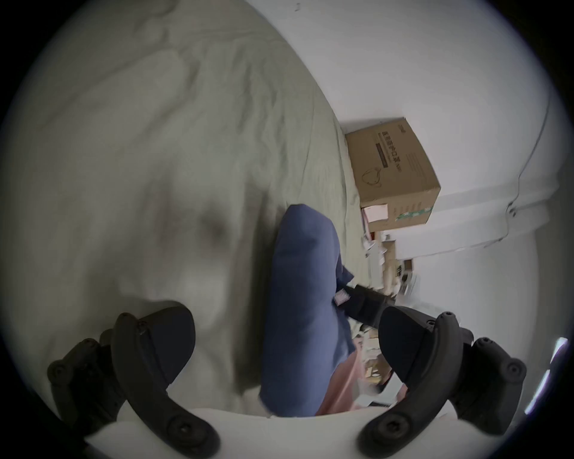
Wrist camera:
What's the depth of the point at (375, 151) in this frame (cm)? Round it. Looks like 90 centimeters.
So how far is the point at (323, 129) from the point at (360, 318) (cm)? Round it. My estimate is 46 centimeters.
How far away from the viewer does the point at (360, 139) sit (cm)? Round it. Estimated at 99 centimeters.
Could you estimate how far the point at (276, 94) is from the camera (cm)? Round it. About 20 centimeters.
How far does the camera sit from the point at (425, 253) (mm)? The depth is 2068 millimeters.
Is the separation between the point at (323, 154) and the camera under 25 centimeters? Nope.
